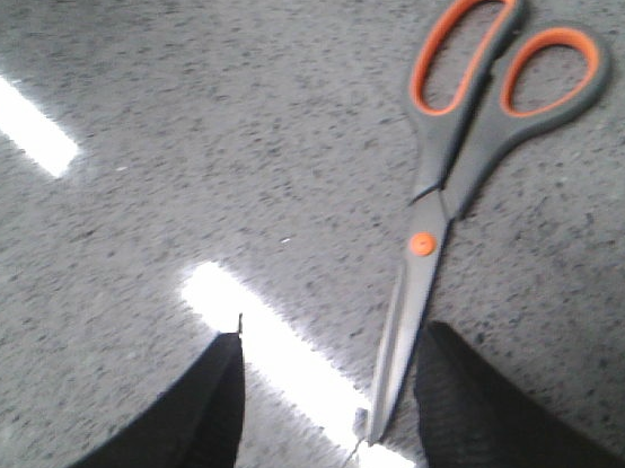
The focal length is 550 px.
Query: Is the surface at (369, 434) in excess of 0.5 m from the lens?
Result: no
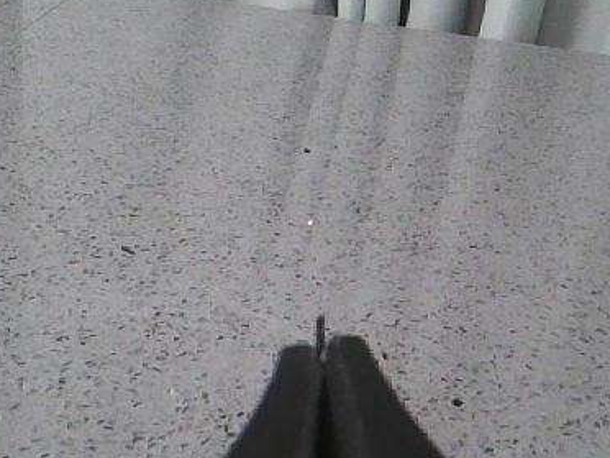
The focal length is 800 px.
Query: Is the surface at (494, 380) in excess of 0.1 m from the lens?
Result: yes
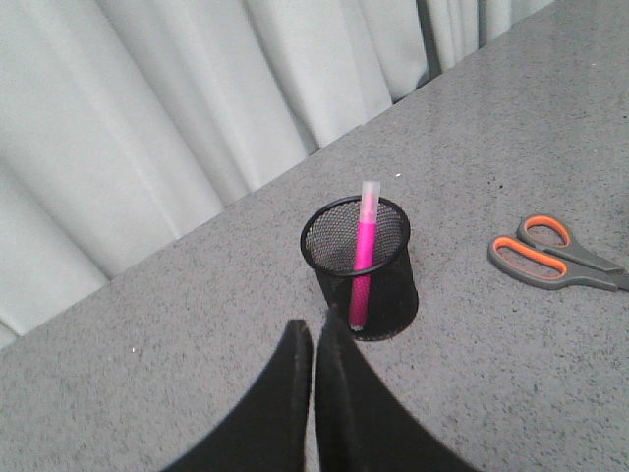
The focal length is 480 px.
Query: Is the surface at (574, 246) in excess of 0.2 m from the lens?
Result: yes
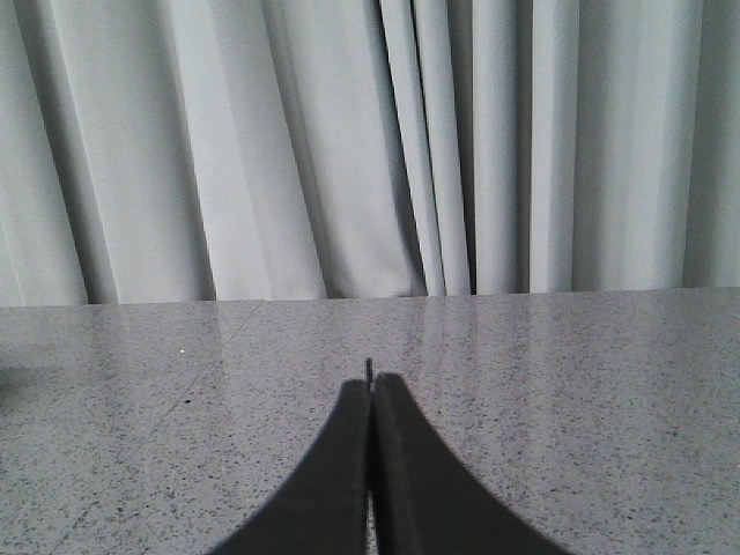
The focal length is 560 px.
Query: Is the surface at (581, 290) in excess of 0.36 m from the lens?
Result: yes
